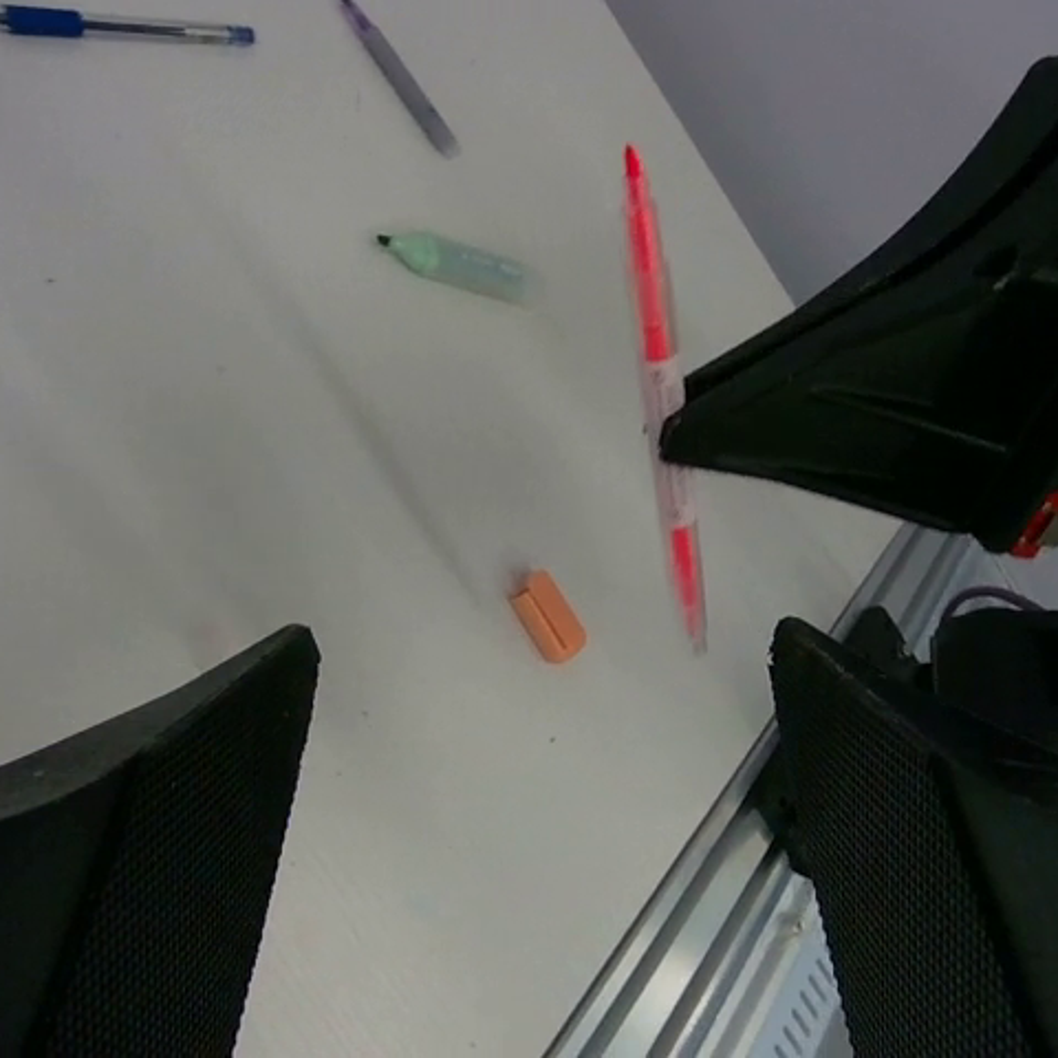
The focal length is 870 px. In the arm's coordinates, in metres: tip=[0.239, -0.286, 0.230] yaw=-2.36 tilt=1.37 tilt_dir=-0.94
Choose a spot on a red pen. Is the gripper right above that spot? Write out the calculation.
Red pen: at (662, 384)
Going straight down, the gripper lands at: (187, 795)
Offset right in the image ≈ 0.035 m
Offset up in the image ≈ 0.068 m
Image right, in the arm's axes = (cos(yaw), sin(yaw)) = (cos(-2.36), sin(-2.36)) = (-0.710, -0.704)
Image up, in the arm's axes = (-sin(yaw), cos(yaw)) = (0.704, -0.710)
Move = offset right * image right + offset up * image up = 0.035 * (-0.710, -0.704) + 0.068 * (0.704, -0.710) = (0.023, -0.073) m
New position = tip + move = (0.239, -0.286) + (0.023, -0.073) = (0.262, -0.359) m
Distance to move = sqrt(0.023^2 + (-0.073)^2) = 0.077 m
Lined up (within 0.02 m)? 0.077 >= 0.02, so no
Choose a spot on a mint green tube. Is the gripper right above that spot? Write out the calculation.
Mint green tube: at (437, 258)
Going straight down, the gripper lands at: (187, 795)
Offset right in the image ≈ 0.073 m
Offset up in the image ≈ 0.273 m
Image right, in the arm's axes = (cos(yaw), sin(yaw)) = (cos(-2.36), sin(-2.36)) = (-0.710, -0.704)
Image up, in the arm's axes = (-sin(yaw), cos(yaw)) = (0.704, -0.710)
Move = offset right * image right + offset up * image up = 0.073 * (-0.710, -0.704) + 0.273 * (0.704, -0.710) = (0.140, -0.245) m
New position = tip + move = (0.239, -0.286) + (0.140, -0.245) = (0.379, -0.531) m
Distance to move = sqrt(0.140^2 + (-0.245)^2) = 0.282 m
Lined up (within 0.02 m)? 0.282 >= 0.02, so no
